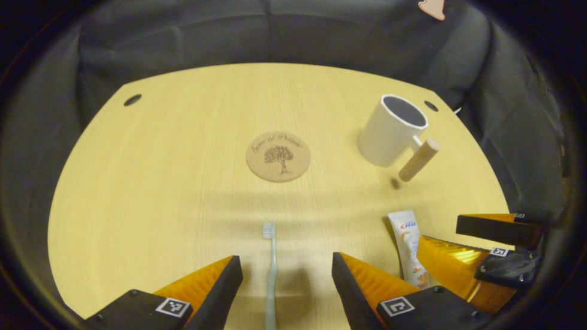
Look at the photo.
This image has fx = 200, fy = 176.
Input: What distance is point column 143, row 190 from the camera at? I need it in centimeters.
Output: 23.3 centimeters
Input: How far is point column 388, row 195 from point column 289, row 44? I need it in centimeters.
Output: 60.0 centimeters
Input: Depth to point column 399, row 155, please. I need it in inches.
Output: 11.2 inches
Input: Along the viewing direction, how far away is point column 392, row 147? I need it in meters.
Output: 0.268 meters
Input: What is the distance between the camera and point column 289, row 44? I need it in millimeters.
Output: 532 millimeters
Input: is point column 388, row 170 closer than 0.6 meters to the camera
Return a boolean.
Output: True
